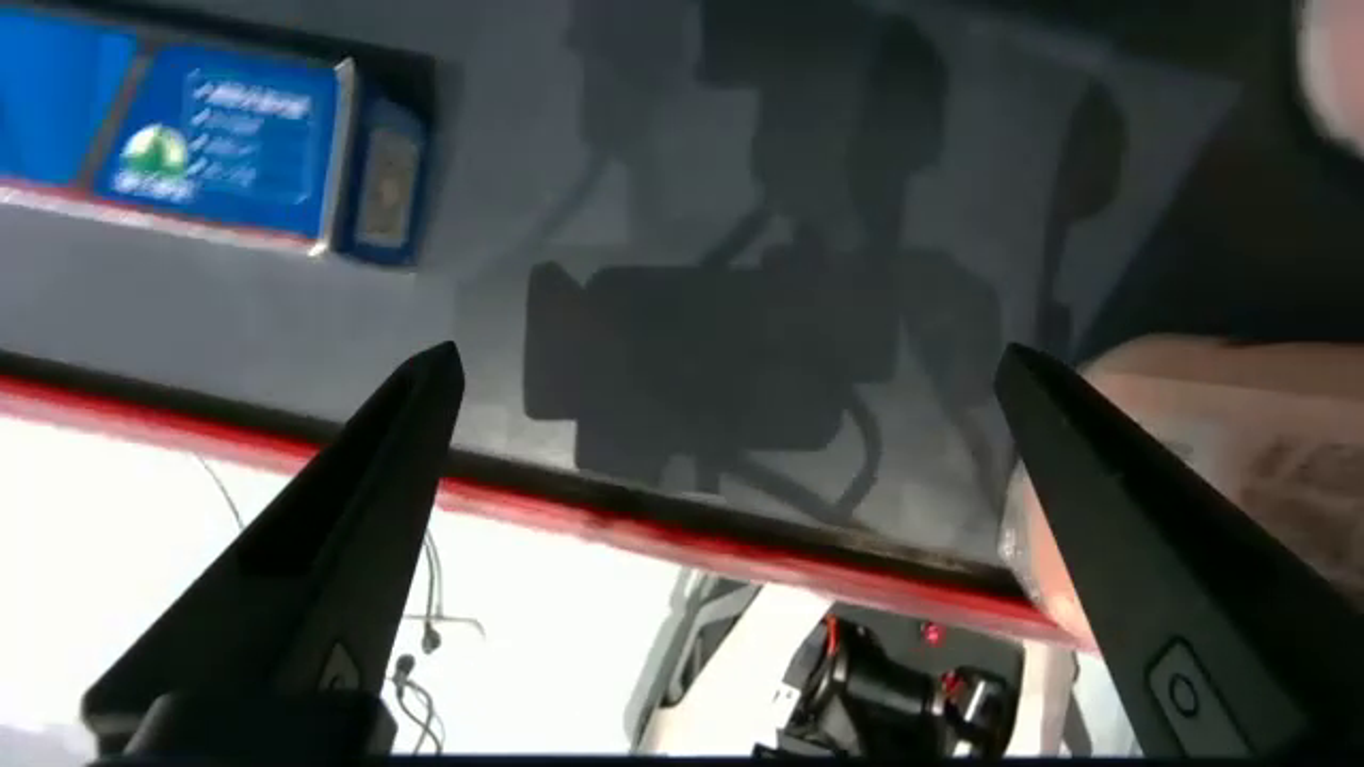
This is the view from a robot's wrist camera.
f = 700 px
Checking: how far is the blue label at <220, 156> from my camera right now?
0.131 metres

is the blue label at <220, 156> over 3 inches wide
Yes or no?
no

